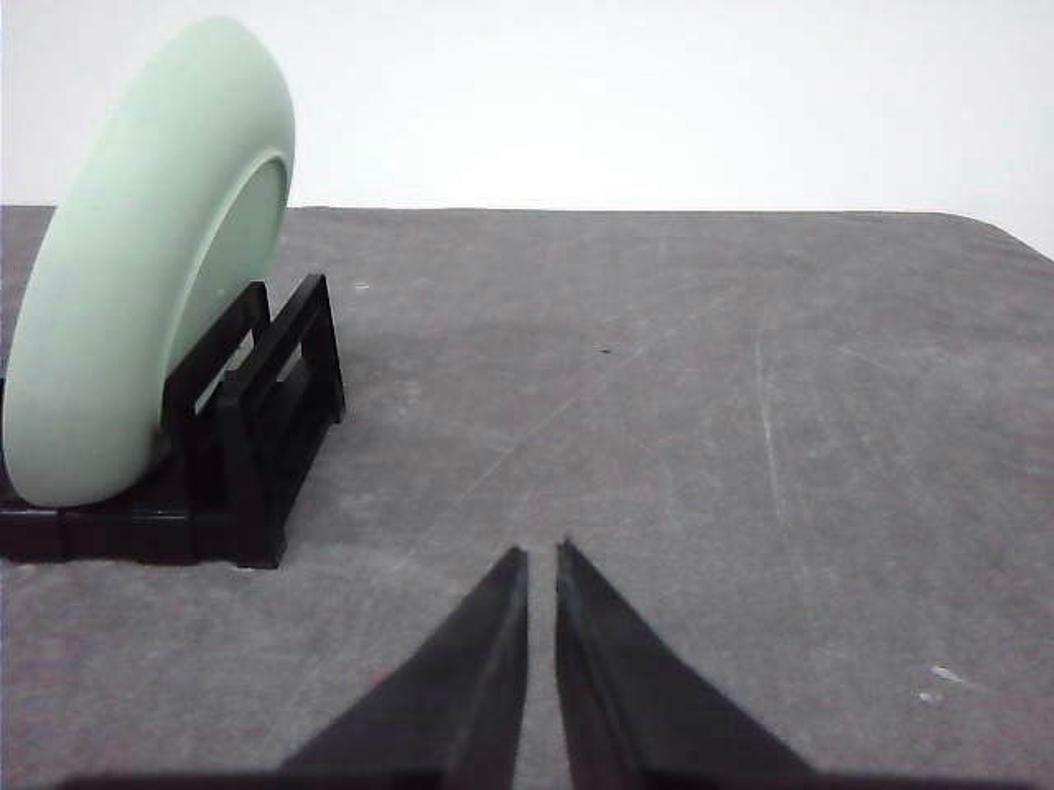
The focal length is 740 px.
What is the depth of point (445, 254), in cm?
59.6
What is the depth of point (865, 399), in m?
0.413
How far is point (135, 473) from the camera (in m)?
0.275
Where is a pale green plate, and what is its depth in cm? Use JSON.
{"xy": [167, 223], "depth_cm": 22.2}
